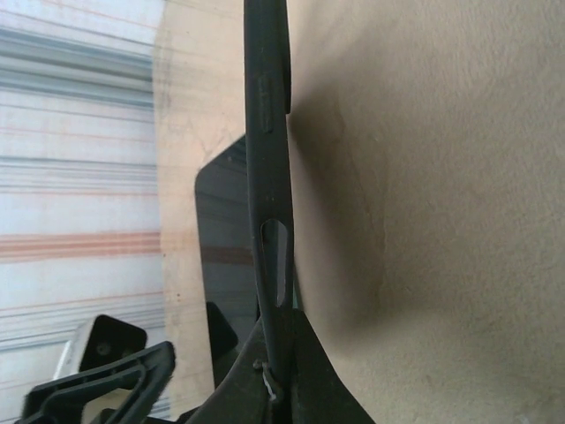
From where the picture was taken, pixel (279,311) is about 7.4 cm away.
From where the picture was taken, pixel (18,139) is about 45.5 cm away.
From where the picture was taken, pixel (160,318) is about 48.8 cm away.
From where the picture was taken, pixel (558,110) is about 7.5 cm away.
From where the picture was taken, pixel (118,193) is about 50.1 cm away.
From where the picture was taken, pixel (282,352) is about 7.0 cm away.
